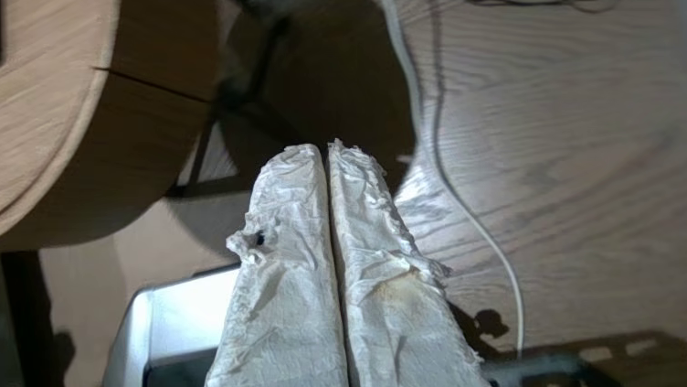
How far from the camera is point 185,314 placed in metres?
0.753

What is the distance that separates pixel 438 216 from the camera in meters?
0.945

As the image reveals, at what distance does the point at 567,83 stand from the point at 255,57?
1.644ft

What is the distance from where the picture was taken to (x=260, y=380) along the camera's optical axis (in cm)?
7.4

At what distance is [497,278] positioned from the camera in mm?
927

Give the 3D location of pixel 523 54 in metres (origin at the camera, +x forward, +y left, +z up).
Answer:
(0.888, -0.259, 0.203)

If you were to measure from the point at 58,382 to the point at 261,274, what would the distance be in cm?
121.8

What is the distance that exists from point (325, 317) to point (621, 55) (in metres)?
0.880

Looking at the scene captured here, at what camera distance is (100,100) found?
0.400m

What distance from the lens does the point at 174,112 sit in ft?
1.620

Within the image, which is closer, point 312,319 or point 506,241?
point 312,319

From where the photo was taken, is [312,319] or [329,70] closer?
[312,319]

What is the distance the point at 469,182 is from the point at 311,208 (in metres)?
0.848

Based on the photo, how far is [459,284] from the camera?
3.093 ft

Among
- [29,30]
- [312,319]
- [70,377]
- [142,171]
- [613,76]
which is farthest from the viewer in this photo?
[70,377]

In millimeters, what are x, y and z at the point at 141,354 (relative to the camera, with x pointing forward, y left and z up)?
(777, 280, -222)

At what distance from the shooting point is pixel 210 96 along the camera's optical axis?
542 mm

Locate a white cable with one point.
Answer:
(421,123)
